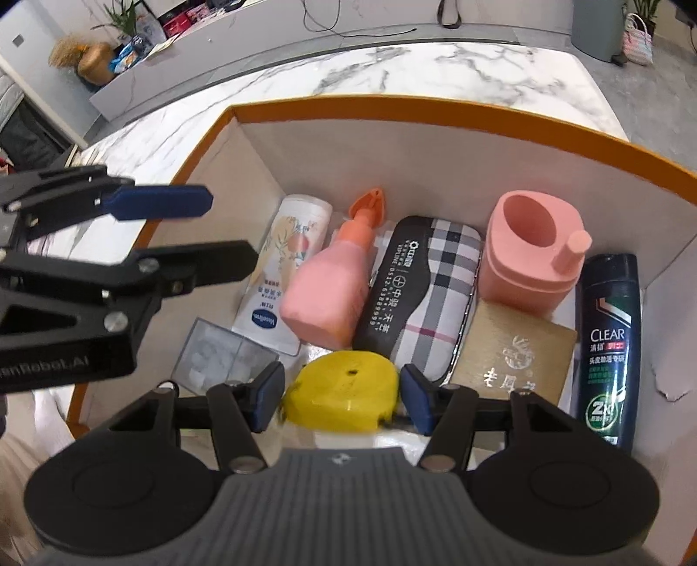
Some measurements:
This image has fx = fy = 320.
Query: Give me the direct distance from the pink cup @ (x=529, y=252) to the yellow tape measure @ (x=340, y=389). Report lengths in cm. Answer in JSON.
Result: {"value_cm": 11.1}
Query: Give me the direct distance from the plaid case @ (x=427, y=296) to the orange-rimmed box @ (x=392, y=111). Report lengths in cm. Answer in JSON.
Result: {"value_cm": 11.0}
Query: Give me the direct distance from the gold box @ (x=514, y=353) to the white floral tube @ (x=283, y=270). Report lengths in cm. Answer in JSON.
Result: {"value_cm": 16.1}
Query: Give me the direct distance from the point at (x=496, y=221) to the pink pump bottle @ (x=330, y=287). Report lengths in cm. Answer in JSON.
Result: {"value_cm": 10.3}
